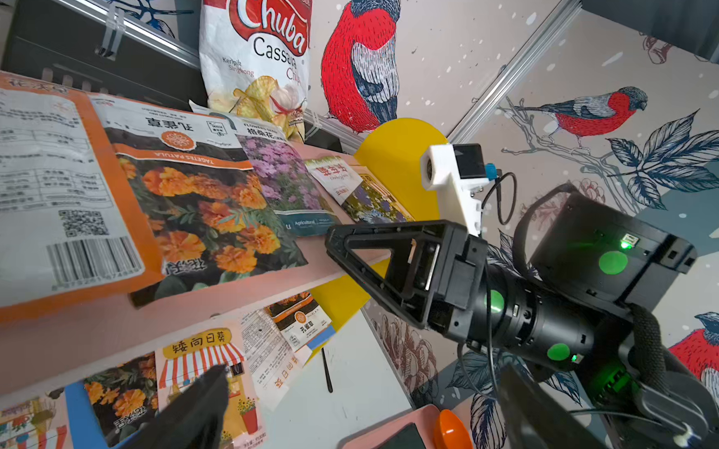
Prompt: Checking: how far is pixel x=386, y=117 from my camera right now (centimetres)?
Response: Around 65.6 cm.

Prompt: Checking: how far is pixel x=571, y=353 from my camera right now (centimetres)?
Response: Around 19.2 cm.

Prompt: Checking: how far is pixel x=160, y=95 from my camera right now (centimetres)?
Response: Around 35.5 cm.

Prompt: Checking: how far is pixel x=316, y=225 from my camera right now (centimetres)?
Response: Around 27.5 cm.

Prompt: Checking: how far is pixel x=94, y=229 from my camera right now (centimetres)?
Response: Around 14.3 cm.

